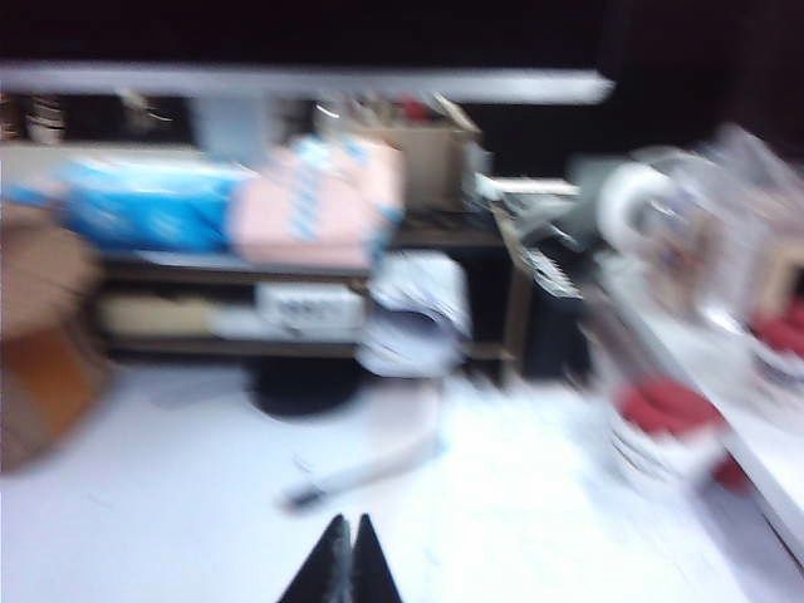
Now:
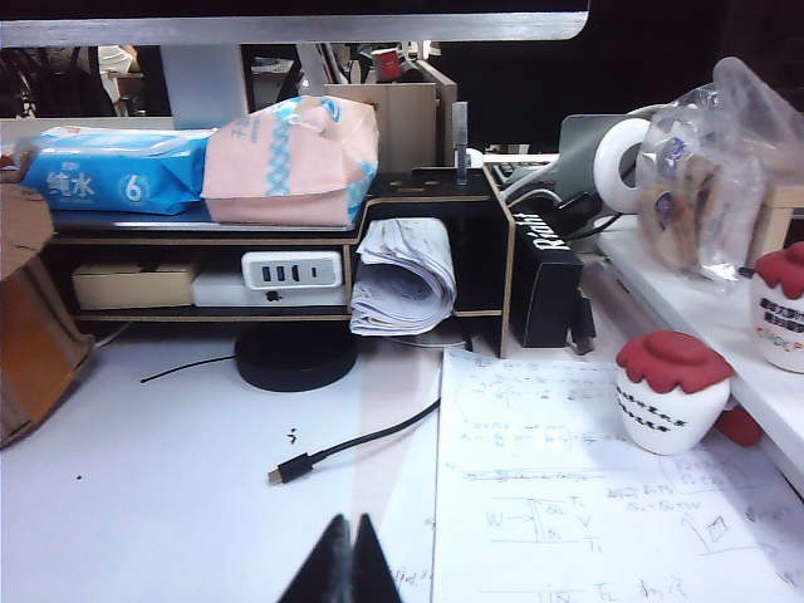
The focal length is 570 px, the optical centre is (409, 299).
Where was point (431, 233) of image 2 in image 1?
[445, 276]
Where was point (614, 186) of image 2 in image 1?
[622, 233]
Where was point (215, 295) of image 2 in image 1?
[239, 329]
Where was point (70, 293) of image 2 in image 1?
[100, 320]
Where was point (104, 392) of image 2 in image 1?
[129, 416]
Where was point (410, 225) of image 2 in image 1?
[426, 268]
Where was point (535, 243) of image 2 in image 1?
[542, 283]
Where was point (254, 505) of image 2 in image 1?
[266, 532]
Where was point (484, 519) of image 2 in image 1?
[482, 556]
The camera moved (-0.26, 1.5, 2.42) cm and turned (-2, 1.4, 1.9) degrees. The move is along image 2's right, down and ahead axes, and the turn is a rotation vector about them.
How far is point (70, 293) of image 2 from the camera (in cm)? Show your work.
Match in image 1: (100, 320)
Lens distortion: small
Corrected for the turn = (100, 320) rotated by (2, -1.4, -1.9) degrees = (83, 311)
Parallax in y = 311 - 293 = 18 px
Pixels from centre = 311 - 299 = 12 px
Depth = (focal length * move down - pixels from centre * move ahead) / parallax = (570 * 1.5 - 12 * 2.42) / 18 = (855 - 29.04) / 18 = 825.96 / 18 = 45.9 cm
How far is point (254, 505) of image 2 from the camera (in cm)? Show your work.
Match in image 1: (266, 532)
Lens distortion: small
Corrected for the turn = (266, 532) rotated by (2, -1.4, -1.9) degrees = (261, 515)
Parallax in y = 515 - 505 = 10 px
Pixels from centre = 515 - 299 = 216 px
Depth = (focal length * move down - pixels from centre * move ahead) / parallax = (570 * 1.5 - 216 * 2.42) / 10 = (855 - 522.72) / 10 = 332.28 / 10 = 33.2 cm
